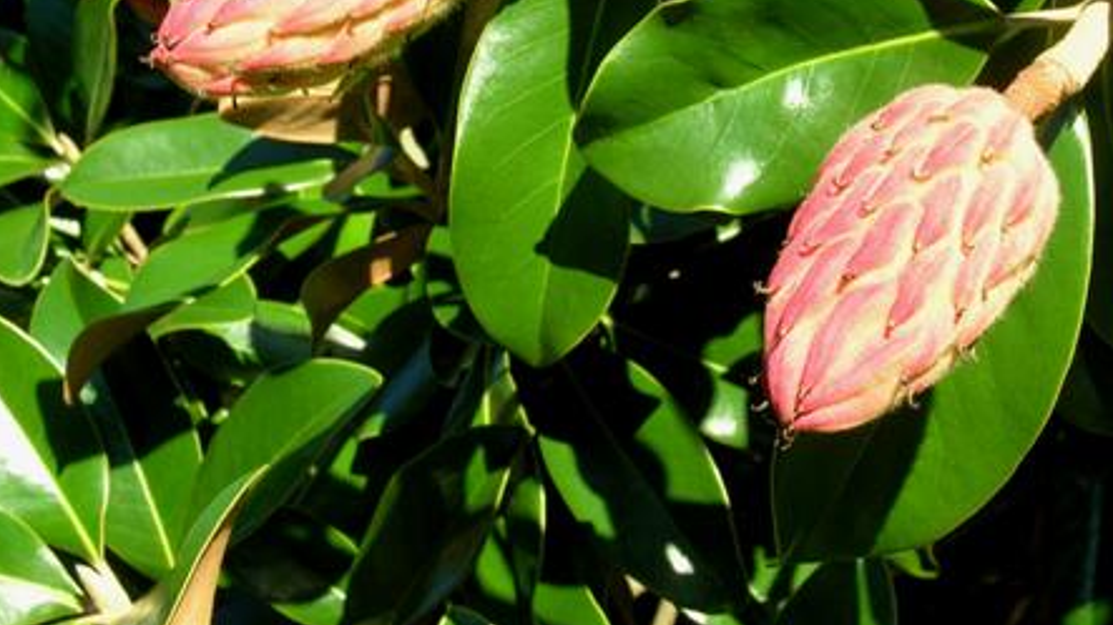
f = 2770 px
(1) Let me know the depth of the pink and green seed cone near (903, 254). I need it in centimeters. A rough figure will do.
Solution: about 61 centimeters
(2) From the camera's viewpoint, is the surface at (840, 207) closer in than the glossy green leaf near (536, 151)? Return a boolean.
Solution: true
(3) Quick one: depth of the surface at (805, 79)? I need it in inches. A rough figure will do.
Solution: about 28 inches
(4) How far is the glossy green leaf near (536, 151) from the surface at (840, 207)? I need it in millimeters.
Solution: about 156 millimeters
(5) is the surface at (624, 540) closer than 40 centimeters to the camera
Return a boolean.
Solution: false
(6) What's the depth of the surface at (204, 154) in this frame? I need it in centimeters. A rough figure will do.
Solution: about 99 centimeters
